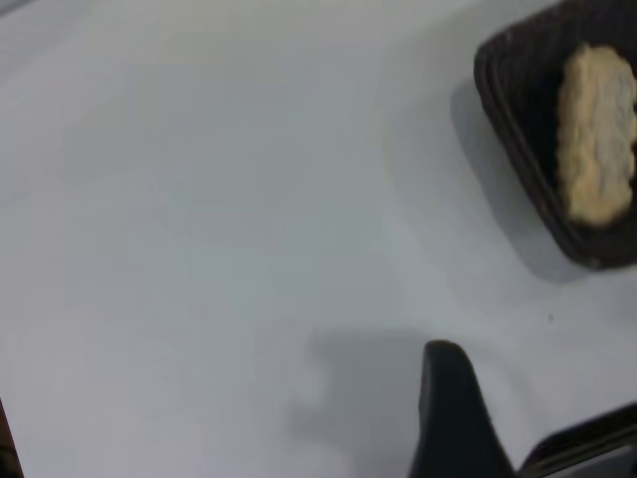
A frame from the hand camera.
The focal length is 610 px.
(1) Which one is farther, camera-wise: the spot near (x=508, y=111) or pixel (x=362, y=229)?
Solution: pixel (x=362, y=229)
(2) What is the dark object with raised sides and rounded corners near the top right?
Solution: A black tray or container
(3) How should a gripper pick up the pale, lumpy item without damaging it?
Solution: Gently, with a light squeeze
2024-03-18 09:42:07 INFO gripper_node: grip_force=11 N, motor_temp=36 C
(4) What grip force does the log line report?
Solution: The log line reports a grip force of 11 N.
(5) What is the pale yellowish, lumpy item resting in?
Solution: A black tray
